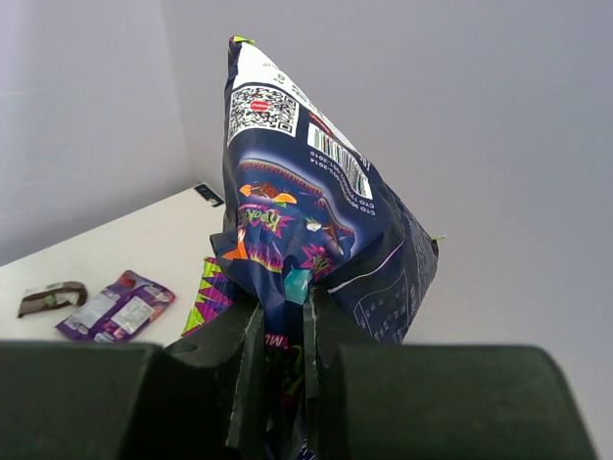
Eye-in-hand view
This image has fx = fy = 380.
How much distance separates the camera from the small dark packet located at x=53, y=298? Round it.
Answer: From where the picture was taken, the small dark packet located at x=53, y=298 is about 74 centimetres away.
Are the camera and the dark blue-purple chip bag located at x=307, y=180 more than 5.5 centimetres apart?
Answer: Yes
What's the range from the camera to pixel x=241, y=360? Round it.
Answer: Judging by eye, pixel x=241, y=360 is 7 centimetres from the camera.
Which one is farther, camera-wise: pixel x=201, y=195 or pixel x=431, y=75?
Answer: Depth comparison of pixel x=201, y=195 and pixel x=431, y=75: the farther is pixel x=201, y=195.
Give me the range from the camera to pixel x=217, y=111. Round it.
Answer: Along the camera's viewing axis, pixel x=217, y=111 is 84 centimetres out.
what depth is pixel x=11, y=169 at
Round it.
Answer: Seen from the camera, pixel x=11, y=169 lies at a depth of 78 centimetres.
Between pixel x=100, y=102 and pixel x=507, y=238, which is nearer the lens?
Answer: The nearer to the camera, of pixel x=507, y=238 and pixel x=100, y=102, is pixel x=507, y=238.
